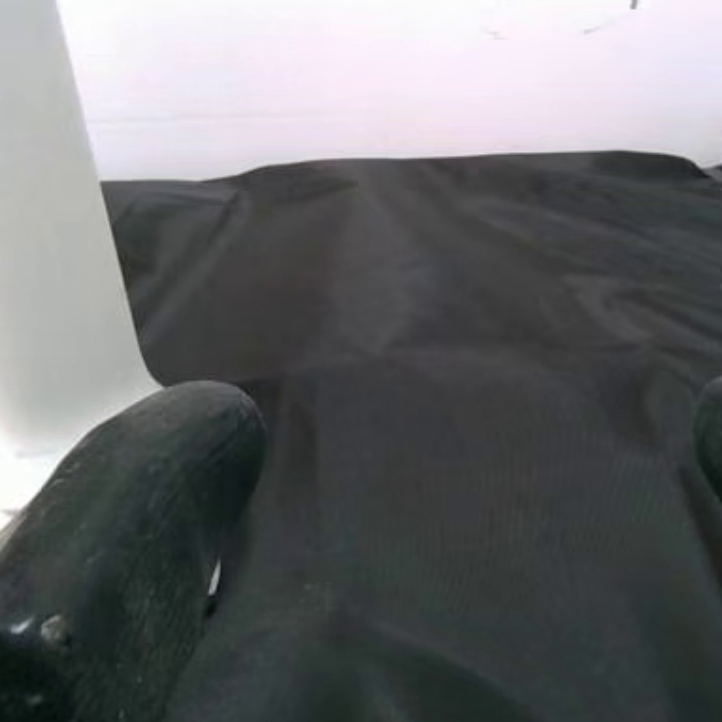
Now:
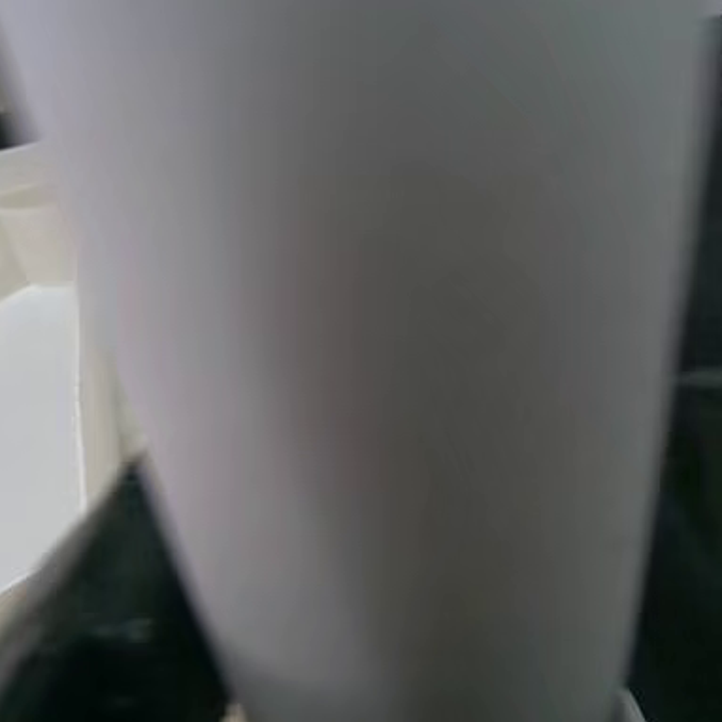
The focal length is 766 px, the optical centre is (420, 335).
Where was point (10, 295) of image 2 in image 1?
out of view
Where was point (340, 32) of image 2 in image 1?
out of view
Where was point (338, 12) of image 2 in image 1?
out of view
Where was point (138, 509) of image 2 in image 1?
on the gripper
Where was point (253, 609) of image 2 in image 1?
out of view
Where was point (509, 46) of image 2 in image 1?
out of view
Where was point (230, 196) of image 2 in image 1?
out of view
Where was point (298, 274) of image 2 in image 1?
out of view
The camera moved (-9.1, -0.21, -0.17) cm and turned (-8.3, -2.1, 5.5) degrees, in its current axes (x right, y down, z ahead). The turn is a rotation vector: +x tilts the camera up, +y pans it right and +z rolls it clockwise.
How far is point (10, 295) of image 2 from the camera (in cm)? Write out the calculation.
In image 1: out of view, so can't triangulate
Depth ≈ 33.1 cm
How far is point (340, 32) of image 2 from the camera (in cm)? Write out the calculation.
In image 1: out of view, so can't triangulate
Depth ≈ 4.3 cm
